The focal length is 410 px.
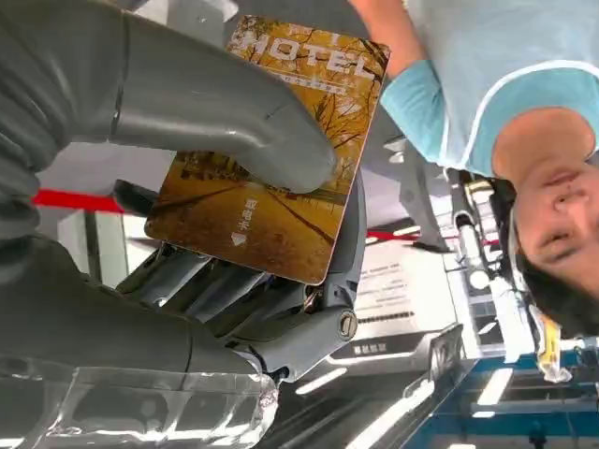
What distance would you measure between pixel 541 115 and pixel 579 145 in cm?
6.9

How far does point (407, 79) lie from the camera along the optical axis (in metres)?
0.690

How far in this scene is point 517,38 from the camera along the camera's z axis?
57.3 centimetres

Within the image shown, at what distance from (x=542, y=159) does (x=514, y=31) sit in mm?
192

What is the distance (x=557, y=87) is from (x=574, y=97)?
28 millimetres

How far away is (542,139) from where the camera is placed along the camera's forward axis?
57.4 cm

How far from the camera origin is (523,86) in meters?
0.583

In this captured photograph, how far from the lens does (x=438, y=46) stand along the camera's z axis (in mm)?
661

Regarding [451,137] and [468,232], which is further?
[468,232]

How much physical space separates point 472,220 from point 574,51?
1.532 metres

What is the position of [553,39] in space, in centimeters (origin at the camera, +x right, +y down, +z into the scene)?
(35.8, -26.1, 55.0)

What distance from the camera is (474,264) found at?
196.6cm

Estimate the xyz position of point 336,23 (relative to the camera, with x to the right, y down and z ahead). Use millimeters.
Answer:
(176, -947, 1902)

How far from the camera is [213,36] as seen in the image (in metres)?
1.564

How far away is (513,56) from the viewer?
1.901 ft

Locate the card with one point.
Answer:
(283,229)

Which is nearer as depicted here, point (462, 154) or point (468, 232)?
point (462, 154)
